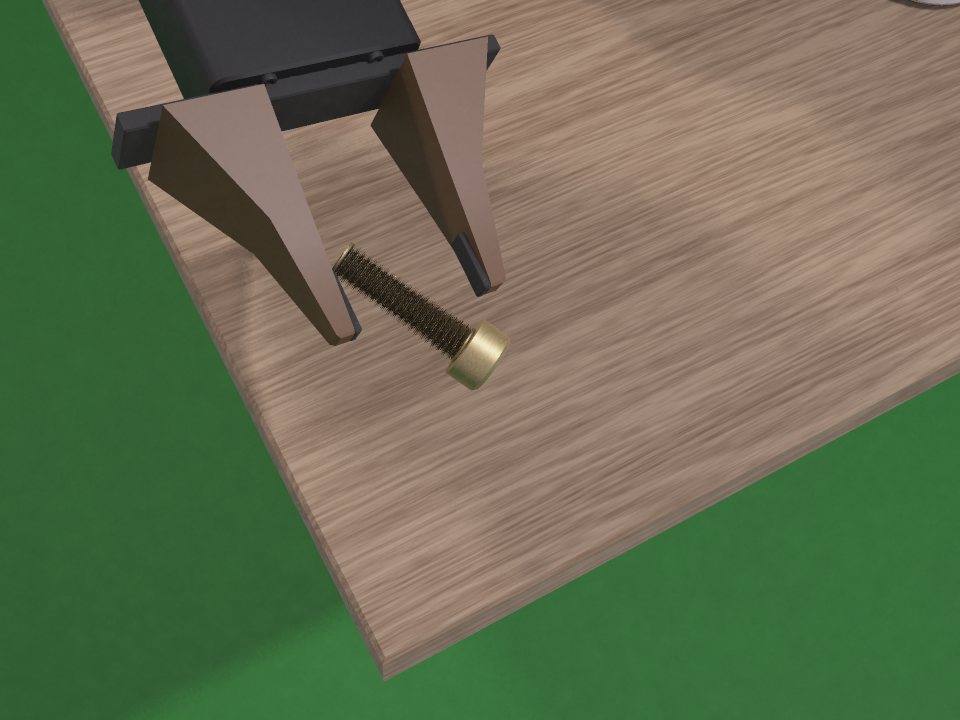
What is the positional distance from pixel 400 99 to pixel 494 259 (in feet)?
0.185

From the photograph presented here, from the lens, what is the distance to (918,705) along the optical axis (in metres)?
1.214

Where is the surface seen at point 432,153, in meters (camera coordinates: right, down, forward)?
(-0.014, -0.060, 0.321)

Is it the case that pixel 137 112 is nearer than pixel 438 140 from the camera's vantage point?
Yes

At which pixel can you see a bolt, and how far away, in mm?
(449, 333), 305 mm

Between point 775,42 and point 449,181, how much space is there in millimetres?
293

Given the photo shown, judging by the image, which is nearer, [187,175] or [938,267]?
[187,175]

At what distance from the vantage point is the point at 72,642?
1192 mm

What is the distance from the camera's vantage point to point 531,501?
16.53 inches

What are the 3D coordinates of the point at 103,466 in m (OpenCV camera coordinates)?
(-0.441, 0.125, 1.290)

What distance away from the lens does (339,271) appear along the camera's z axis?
30.2 centimetres

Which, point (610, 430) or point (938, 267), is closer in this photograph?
point (610, 430)

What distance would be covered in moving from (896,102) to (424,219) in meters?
0.238

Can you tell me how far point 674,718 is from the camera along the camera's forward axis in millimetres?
1192

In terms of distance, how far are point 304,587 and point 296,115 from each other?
3.227ft

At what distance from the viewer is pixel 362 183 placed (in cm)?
48.7

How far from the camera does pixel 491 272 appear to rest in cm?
31.7

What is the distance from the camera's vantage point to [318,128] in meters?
0.500
